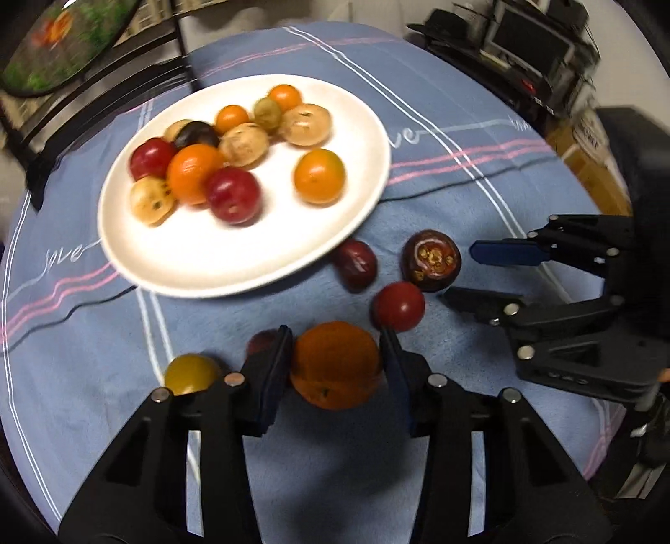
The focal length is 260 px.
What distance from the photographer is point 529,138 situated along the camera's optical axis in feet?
0.835

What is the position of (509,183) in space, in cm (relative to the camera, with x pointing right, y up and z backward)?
(18.1, 8.5, -21.2)

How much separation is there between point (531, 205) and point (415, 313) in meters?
0.192

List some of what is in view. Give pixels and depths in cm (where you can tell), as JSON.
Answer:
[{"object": "yellow fruit", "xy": [191, 374], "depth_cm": 11.0}, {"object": "orange fruit", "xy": [335, 364], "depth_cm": 10.1}, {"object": "dim reddish fruit", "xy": [261, 341]}]

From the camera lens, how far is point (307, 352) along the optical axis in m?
0.105

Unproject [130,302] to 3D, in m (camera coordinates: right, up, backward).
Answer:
(-0.156, -0.028, -0.149)

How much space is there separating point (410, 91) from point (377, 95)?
52 millimetres

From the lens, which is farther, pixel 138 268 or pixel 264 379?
pixel 138 268

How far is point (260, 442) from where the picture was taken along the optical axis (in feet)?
0.395

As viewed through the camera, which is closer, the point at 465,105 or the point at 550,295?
the point at 550,295

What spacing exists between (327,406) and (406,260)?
0.333 ft

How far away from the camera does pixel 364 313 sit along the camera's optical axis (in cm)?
15.9

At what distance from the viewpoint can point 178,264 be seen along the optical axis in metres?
0.155

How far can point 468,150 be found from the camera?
0.736 ft

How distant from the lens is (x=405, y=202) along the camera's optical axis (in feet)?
0.635

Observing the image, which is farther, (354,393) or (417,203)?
(417,203)

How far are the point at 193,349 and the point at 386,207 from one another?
0.171 meters

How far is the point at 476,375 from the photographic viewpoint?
0.141m
